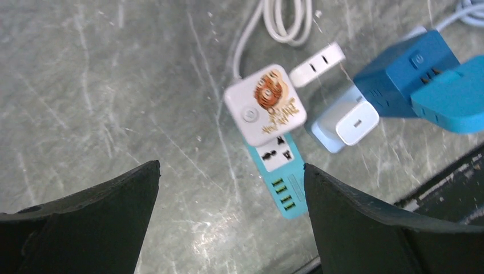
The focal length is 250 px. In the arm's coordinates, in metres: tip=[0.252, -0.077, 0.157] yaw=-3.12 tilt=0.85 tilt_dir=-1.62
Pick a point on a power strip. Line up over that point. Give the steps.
Power strip: at (278, 159)
Spot straight below the gripper: (227, 148)
Offset right in the picture ~ 0.055 m
Offset up in the picture ~ -0.010 m
Picture right, in the arm's axes = (cos(yaw), sin(yaw)) = (cos(-3.12), sin(-3.12)) = (-1.000, -0.022)
Picture up, in the arm's axes = (-sin(yaw), cos(yaw)) = (0.022, -1.000)
Move = offset right * picture right + offset up * picture up = 0.055 * (-1.000, -0.022) + (-0.010) * (0.022, -1.000) = (-0.055, 0.009) m
Goal = tip + move = (0.252, -0.077) + (-0.055, 0.009) = (0.197, -0.068) m
Distance to move = sqrt((-0.055)**2 + 0.009**2) = 0.056 m
Already lined up (within 0.02 m)? 0.056 >= 0.02, so no
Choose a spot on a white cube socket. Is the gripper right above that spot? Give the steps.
White cube socket: at (262, 102)
Spot straight below the gripper: (227, 148)
Offset right in the picture ~ 0.027 m
Offset up in the picture ~ 0.045 m
Picture right, in the arm's axes = (cos(yaw), sin(yaw)) = (cos(-3.12), sin(-3.12)) = (-1.000, -0.022)
Picture up, in the arm's axes = (-sin(yaw), cos(yaw)) = (0.022, -1.000)
Move = offset right * picture right + offset up * picture up = 0.027 * (-1.000, -0.022) + 0.045 * (0.022, -1.000) = (-0.026, -0.046) m
Goal = tip + move = (0.252, -0.077) + (-0.026, -0.046) = (0.226, -0.123) m
Distance to move = sqrt((-0.026)**2 + (-0.046)**2) = 0.053 m
Lined up (within 0.02 m)? 0.053 >= 0.02, so no
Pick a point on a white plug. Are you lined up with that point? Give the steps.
White plug: at (305, 73)
Spot straight below the gripper: (227, 148)
Offset right in the picture ~ 0.065 m
Offset up in the picture ~ 0.071 m
Picture right, in the arm's axes = (cos(yaw), sin(yaw)) = (cos(-3.12), sin(-3.12)) = (-1.000, -0.022)
Picture up, in the arm's axes = (-sin(yaw), cos(yaw)) = (0.022, -1.000)
Move = offset right * picture right + offset up * picture up = 0.065 * (-1.000, -0.022) + 0.071 * (0.022, -1.000) = (-0.063, -0.072) m
Goal = tip + move = (0.252, -0.077) + (-0.063, -0.072) = (0.189, -0.149) m
Distance to move = sqrt((-0.063)**2 + (-0.072)**2) = 0.096 m
Lined up (within 0.02 m)? 0.096 >= 0.02, so no
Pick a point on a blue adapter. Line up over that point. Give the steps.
Blue adapter: at (417, 58)
Spot straight below the gripper: (227, 148)
Offset right in the picture ~ 0.164 m
Offset up in the picture ~ 0.086 m
Picture right, in the arm's axes = (cos(yaw), sin(yaw)) = (cos(-3.12), sin(-3.12)) = (-1.000, -0.022)
Picture up, in the arm's axes = (-sin(yaw), cos(yaw)) = (0.022, -1.000)
Move = offset right * picture right + offset up * picture up = 0.164 * (-1.000, -0.022) + 0.086 * (0.022, -1.000) = (-0.162, -0.090) m
Goal = tip + move = (0.252, -0.077) + (-0.162, -0.090) = (0.090, -0.167) m
Distance to move = sqrt((-0.162)**2 + (-0.090)**2) = 0.185 m
Already lined up (within 0.02 m)? 0.185 >= 0.02, so no
